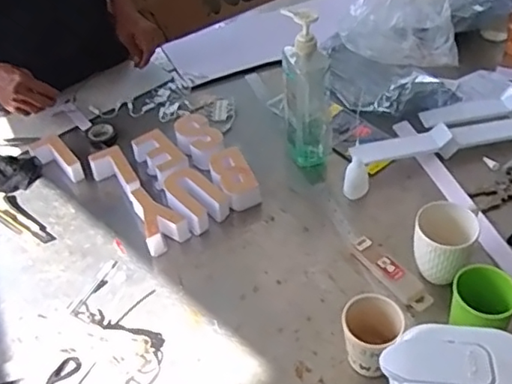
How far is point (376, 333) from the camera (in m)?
0.712
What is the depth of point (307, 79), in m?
0.947
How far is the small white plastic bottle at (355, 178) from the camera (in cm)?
98.1
